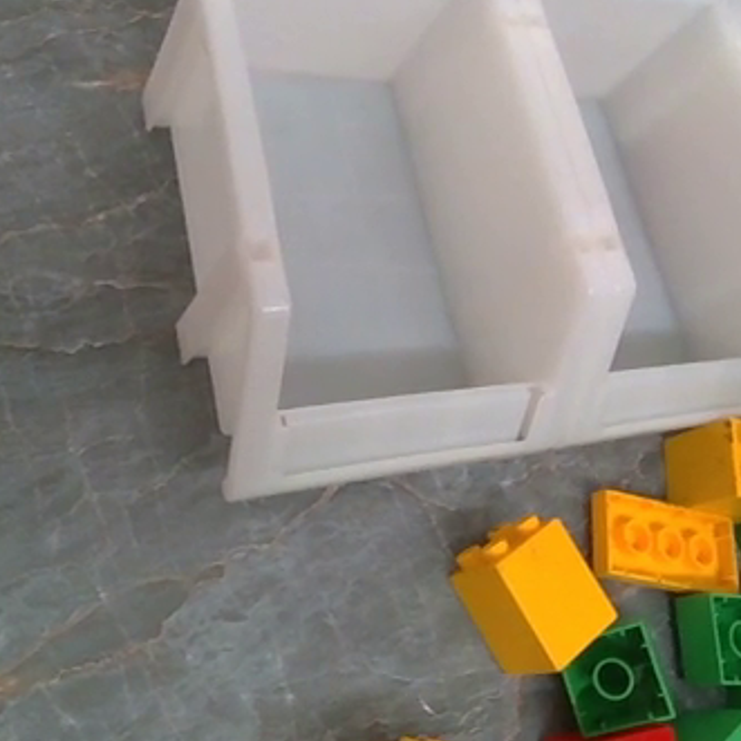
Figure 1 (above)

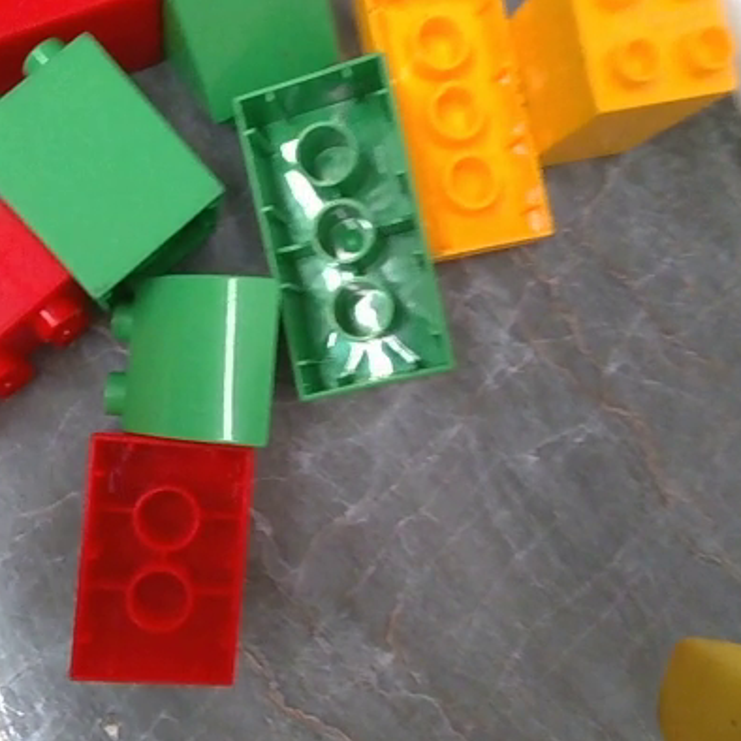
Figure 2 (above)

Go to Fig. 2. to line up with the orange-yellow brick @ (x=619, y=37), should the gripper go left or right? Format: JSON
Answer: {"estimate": "right"}
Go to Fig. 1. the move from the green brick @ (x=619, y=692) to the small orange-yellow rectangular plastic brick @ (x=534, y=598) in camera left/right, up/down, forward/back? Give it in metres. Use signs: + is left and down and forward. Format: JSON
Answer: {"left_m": 0.032, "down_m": -0.037, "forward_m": -0.014}
